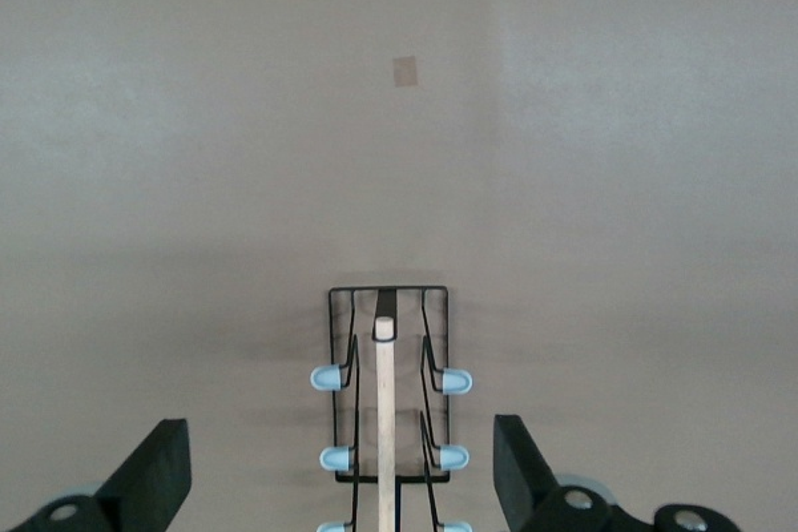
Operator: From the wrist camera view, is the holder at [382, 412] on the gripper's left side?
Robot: no
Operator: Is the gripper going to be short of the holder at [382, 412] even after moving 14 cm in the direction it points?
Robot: yes
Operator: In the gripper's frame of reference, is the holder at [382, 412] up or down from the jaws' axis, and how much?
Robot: down: 10.2 cm
